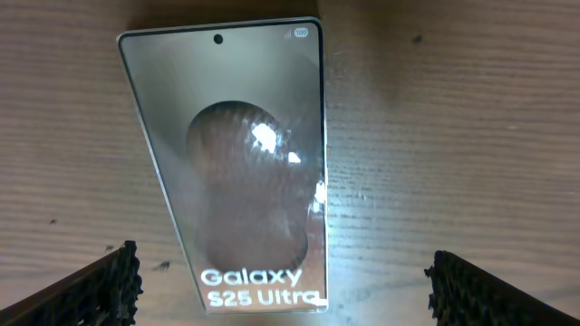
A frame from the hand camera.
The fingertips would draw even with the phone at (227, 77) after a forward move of 0.045 meters.
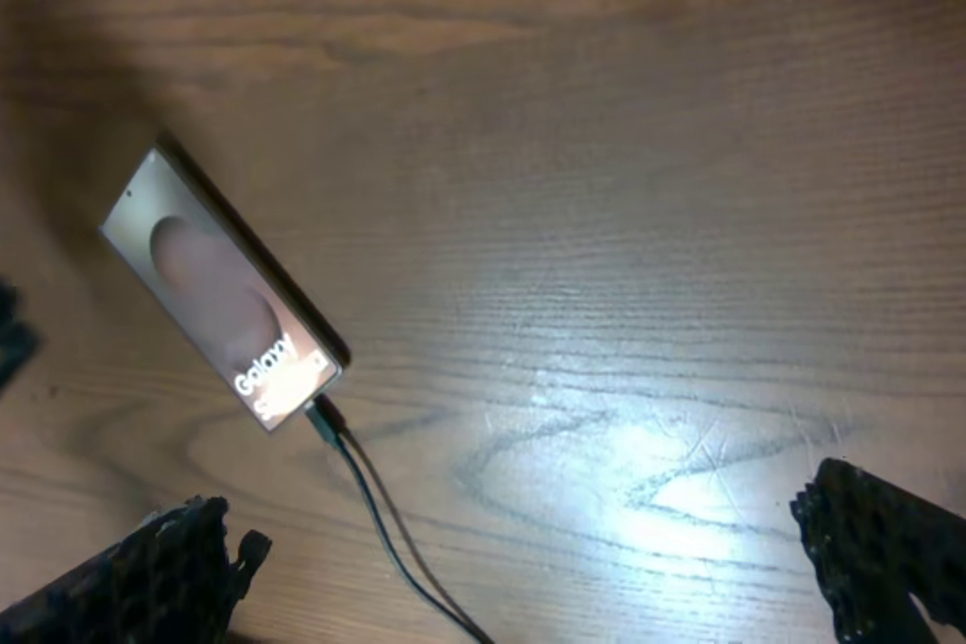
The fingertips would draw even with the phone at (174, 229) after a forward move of 0.244 meters.
